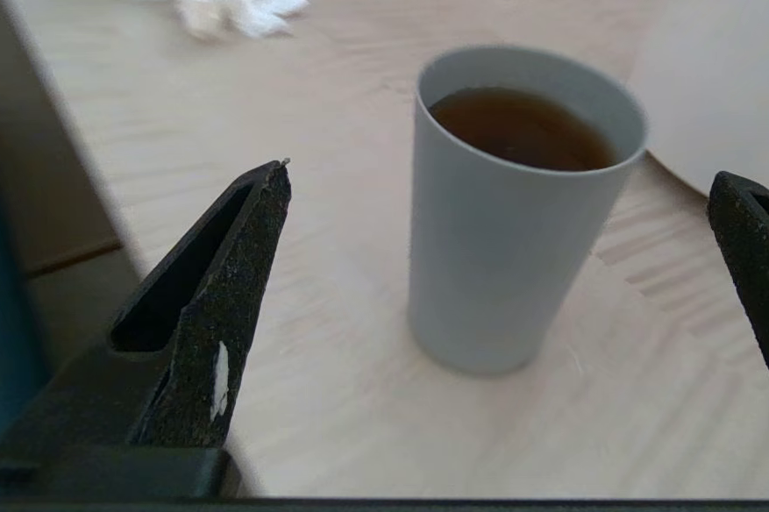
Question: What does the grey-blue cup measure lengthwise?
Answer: Roughly 13.4 cm

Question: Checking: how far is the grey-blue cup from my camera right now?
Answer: Roughly 18.0 cm

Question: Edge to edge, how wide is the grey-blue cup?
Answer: Roughly 6.8 cm

